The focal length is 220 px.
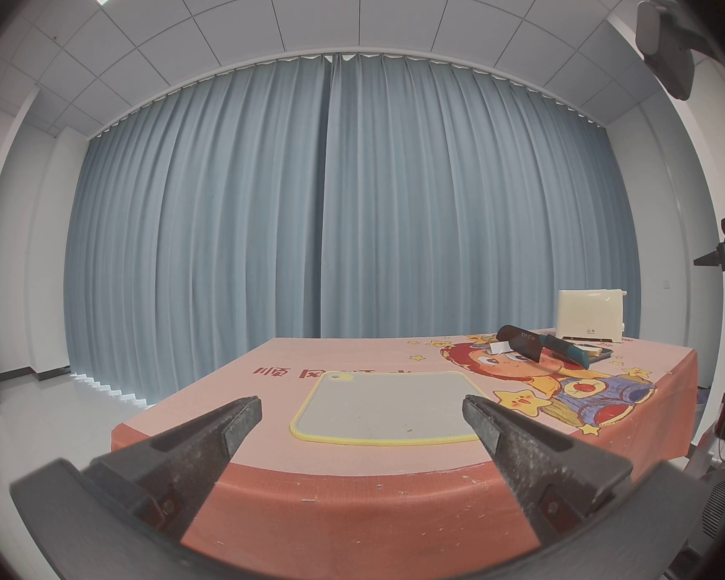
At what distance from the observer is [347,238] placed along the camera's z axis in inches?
48.48

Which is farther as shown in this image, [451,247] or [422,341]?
[451,247]

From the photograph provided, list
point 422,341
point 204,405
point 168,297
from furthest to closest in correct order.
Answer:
point 168,297
point 422,341
point 204,405

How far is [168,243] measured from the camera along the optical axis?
1175 millimetres

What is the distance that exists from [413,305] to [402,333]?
17.1 centimetres

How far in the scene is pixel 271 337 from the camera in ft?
3.810

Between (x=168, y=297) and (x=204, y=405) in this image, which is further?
(x=168, y=297)

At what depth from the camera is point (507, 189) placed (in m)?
1.248

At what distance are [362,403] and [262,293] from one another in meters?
1.099

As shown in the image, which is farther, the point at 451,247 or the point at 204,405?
the point at 451,247

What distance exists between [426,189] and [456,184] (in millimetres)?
219

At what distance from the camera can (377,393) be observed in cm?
30.4

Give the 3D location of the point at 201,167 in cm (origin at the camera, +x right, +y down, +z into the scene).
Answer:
(-110.9, -86.2, 117.5)

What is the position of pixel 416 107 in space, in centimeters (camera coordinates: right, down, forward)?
(39.0, -128.5, 125.1)

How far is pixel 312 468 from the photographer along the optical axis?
0.152 metres

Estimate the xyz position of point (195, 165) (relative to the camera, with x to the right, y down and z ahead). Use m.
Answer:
(-1.199, -0.916, 1.197)

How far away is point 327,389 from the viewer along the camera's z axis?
1.035 feet

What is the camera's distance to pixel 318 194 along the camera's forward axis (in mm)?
1211

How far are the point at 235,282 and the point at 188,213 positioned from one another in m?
0.628

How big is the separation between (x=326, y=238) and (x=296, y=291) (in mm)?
333

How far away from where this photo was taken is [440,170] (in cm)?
124.7

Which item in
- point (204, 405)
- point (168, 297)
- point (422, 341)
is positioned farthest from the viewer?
point (168, 297)

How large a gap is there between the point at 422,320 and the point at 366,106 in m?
1.475
